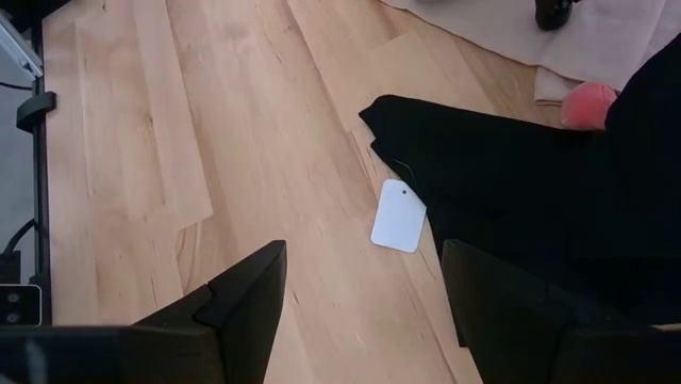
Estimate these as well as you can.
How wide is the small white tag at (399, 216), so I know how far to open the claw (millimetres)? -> 38
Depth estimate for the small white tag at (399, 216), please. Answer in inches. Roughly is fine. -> 10
